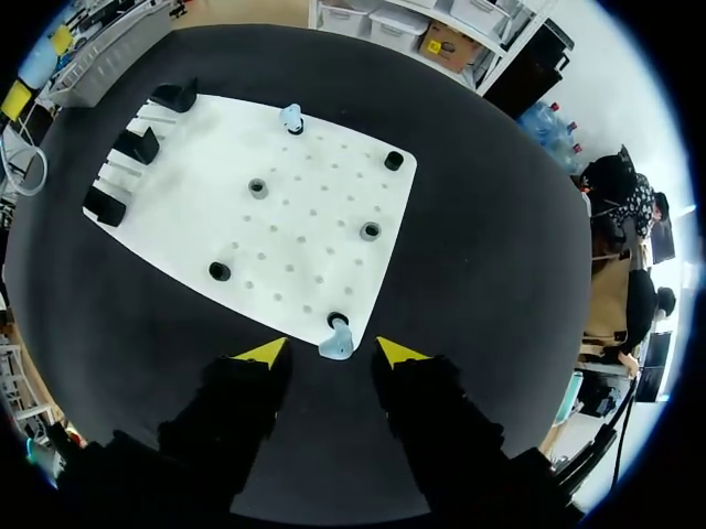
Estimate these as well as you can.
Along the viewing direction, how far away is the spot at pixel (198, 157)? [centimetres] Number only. 14.9
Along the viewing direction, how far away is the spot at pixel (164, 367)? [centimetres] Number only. 12.8
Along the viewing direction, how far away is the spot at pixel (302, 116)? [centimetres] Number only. 16.5
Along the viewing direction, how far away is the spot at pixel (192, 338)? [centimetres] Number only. 13.5
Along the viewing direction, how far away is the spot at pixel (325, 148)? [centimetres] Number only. 16.3
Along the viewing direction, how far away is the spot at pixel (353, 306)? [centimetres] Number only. 14.7
